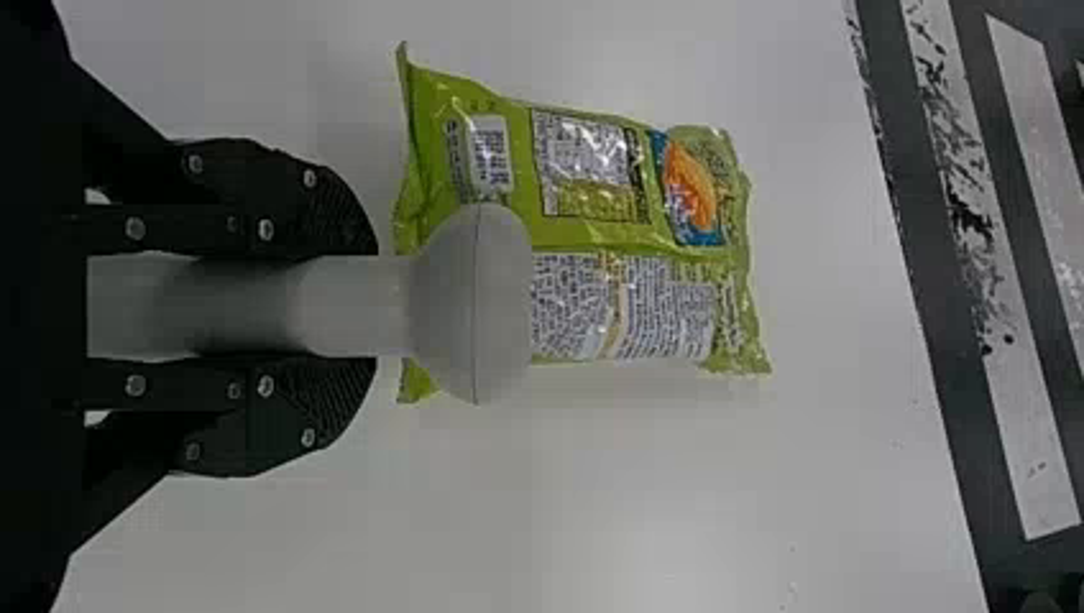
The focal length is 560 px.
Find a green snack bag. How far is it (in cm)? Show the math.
Location: (627, 192)
Edge pixels: (574, 361), (588, 113)
Apparent size = √((588 - 574)² + (361 - 113)²) = 248 px
True size ≈ 13.0 cm
Distance from the camera = focal length · true size / apparent size = 560 · 13.0 / 248 = 29.4 cm
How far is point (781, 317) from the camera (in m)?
0.405
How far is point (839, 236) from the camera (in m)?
0.460
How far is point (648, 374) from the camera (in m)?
0.339
